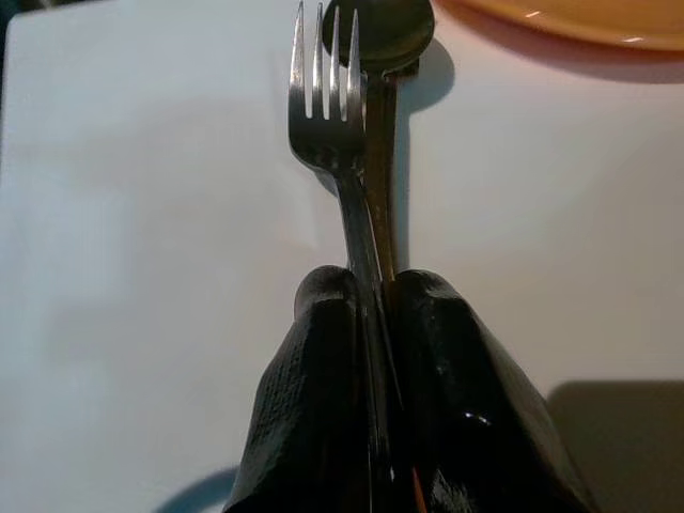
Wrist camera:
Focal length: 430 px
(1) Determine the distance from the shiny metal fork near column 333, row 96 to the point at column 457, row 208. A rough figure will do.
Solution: 5 cm.
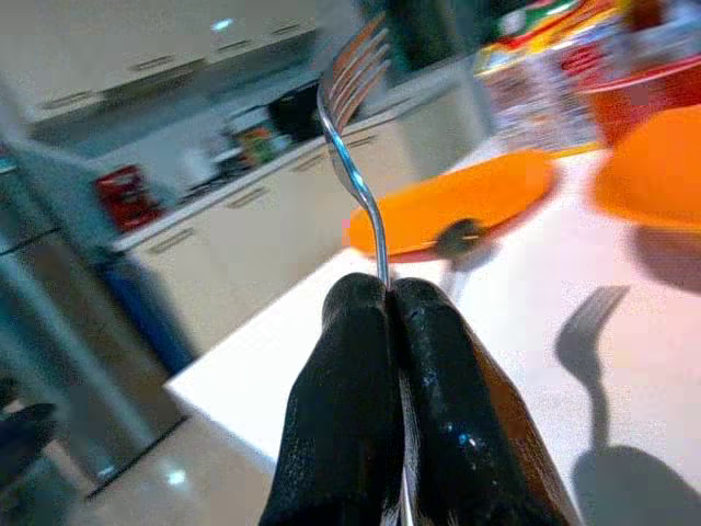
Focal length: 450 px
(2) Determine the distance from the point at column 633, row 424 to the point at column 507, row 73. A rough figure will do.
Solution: 40 cm.
